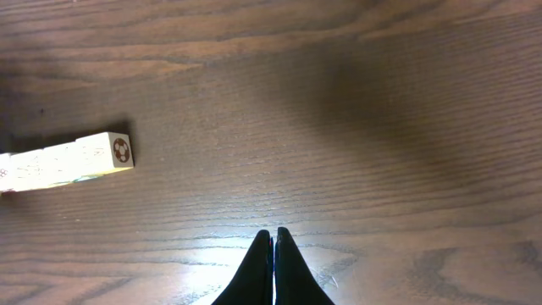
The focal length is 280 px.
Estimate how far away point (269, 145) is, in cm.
23.5
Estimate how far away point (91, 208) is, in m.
0.250
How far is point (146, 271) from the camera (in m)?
0.241
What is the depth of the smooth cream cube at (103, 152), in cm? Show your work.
True size ≈ 3.2 cm
Opposite edges: (99, 134), (108, 173)
Apparent size = √((108 - 99)² + (173 - 134)²) = 40 px
Depth = focal length × true size / apparent size = 280 × 3.2 / 40 = 22.4 cm
